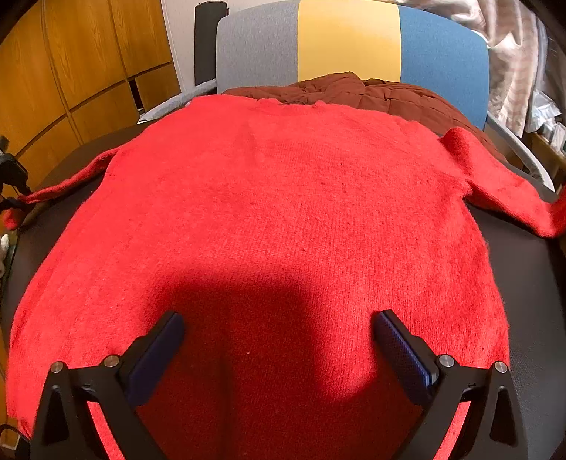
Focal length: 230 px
Between the red knit sweater at (x=271, y=207) and the brown quilted garment at (x=382, y=92), the greater distance from the camera belongs to the brown quilted garment.
The z-distance from the camera to the spot at (x=276, y=273) is 12 cm.
The spot at (x=292, y=296) sits 12 cm from the camera.
Going straight from the spot at (x=208, y=431) to the spot at (x=311, y=291) covers 9 cm.
Looking through the camera, the spot at (x=311, y=291) is about 11 cm away.
